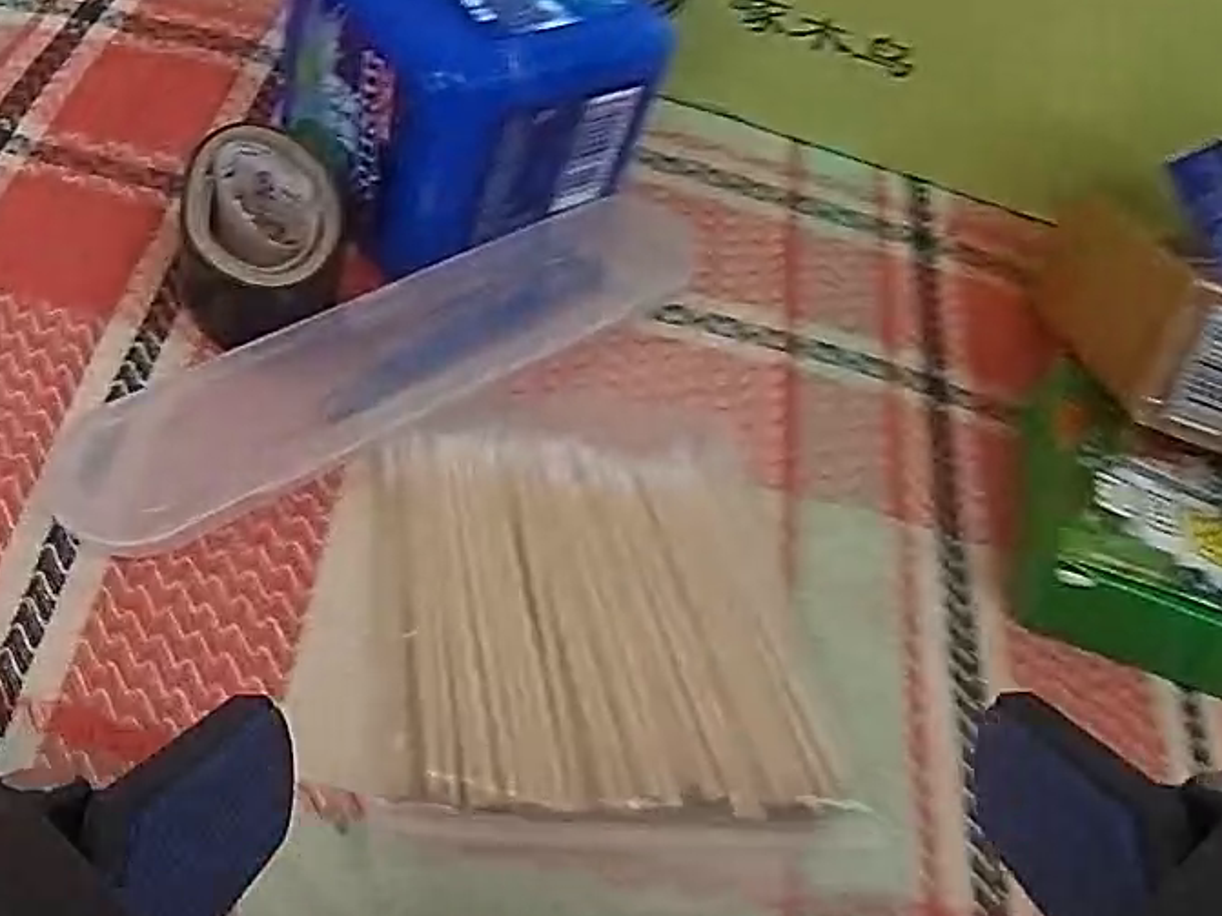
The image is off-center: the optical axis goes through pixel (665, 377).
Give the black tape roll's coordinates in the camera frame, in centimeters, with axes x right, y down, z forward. (-6.7, -3.0, 23.8)
